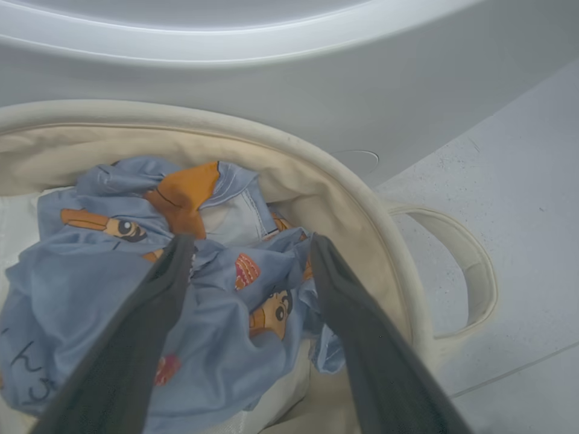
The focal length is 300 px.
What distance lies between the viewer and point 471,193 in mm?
555

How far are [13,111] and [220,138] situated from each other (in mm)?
103

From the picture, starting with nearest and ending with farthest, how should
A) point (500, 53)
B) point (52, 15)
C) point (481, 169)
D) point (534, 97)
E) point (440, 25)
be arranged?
point (52, 15), point (440, 25), point (500, 53), point (481, 169), point (534, 97)

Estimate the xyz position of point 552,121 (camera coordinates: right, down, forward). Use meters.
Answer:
(0.638, -0.233, 0.746)

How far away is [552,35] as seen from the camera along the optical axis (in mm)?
180

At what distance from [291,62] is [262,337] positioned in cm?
14.2

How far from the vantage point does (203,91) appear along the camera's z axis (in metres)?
0.158

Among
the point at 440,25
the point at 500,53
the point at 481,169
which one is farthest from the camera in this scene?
the point at 481,169

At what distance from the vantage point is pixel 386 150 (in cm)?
29.5

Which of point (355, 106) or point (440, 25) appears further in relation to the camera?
point (355, 106)

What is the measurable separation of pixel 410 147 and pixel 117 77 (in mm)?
261

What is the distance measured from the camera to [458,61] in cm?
18.6

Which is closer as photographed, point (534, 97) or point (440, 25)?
point (440, 25)

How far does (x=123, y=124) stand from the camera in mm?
148

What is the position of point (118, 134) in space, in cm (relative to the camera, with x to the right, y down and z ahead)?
(-9.3, -4.5, 15.1)

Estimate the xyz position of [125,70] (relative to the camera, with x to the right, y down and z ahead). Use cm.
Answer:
(-8.1, -7.3, 13.6)

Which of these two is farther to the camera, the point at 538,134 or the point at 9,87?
the point at 538,134

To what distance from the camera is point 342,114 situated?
0.214m

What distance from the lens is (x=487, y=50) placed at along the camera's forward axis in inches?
7.18

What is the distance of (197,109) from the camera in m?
0.169

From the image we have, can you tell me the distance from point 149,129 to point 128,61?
0.113 ft

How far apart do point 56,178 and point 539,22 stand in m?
0.288

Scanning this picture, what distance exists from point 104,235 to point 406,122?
9.24 inches
